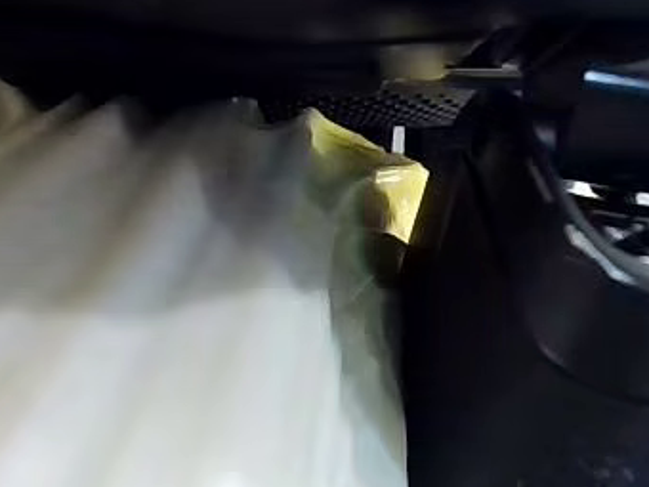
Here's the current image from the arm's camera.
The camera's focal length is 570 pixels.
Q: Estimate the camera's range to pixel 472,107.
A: around 65 millimeters
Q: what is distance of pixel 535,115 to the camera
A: around 56 millimeters
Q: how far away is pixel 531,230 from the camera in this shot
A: around 48 millimeters
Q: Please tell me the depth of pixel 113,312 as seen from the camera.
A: around 58 millimeters
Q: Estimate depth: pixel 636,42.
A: around 50 millimeters
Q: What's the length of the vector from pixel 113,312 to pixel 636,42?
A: around 55 millimeters
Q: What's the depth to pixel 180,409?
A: around 54 millimeters
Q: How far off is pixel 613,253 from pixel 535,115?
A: around 18 millimeters
